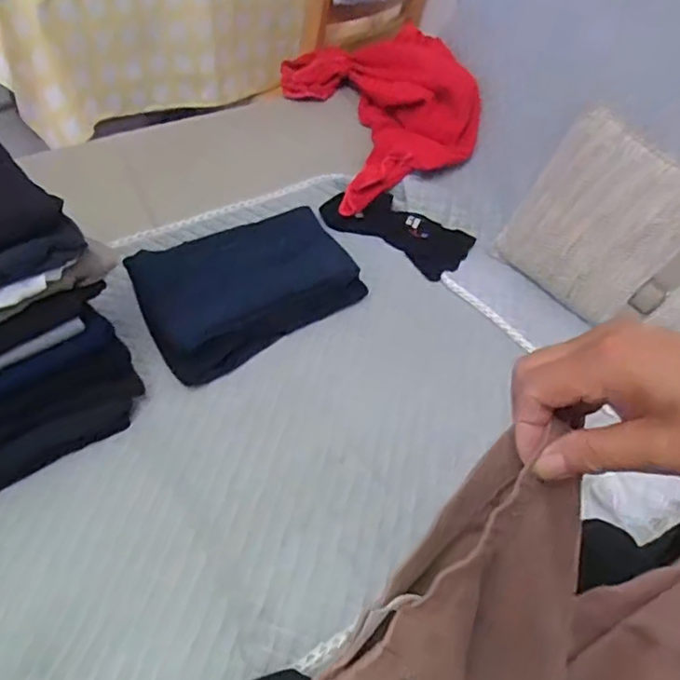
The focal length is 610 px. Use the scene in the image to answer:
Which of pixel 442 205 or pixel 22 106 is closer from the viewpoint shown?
pixel 442 205

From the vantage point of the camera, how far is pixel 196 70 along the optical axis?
1571 mm

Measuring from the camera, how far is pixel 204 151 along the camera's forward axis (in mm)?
1321

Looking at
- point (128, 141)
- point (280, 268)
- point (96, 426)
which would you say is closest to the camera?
point (96, 426)

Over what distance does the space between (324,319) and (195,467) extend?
0.330 meters

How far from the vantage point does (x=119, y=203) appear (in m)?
1.324

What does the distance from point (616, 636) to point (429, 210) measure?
88.7 centimetres

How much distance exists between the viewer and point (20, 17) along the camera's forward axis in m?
1.284

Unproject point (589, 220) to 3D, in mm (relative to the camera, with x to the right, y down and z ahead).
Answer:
(436, -209, 1074)

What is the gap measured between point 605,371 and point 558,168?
3.024 feet

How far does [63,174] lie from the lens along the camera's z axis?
125.1cm

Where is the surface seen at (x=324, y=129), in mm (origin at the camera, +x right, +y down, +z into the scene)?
(-34, -473, 1379)

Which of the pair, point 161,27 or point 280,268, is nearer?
point 280,268

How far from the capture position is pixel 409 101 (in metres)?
1.334

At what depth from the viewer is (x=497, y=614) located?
1.861 feet

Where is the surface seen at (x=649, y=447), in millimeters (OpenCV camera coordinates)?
(145, 51, 288)

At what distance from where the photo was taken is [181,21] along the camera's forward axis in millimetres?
1496

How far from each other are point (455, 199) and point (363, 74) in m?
0.375

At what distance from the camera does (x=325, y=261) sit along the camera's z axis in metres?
1.073

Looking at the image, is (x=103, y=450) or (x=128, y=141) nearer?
(x=103, y=450)

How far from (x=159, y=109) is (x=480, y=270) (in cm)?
95.9

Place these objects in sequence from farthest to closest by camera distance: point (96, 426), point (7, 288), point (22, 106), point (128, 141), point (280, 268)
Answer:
point (22, 106)
point (128, 141)
point (280, 268)
point (96, 426)
point (7, 288)

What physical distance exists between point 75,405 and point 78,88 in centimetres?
94.1
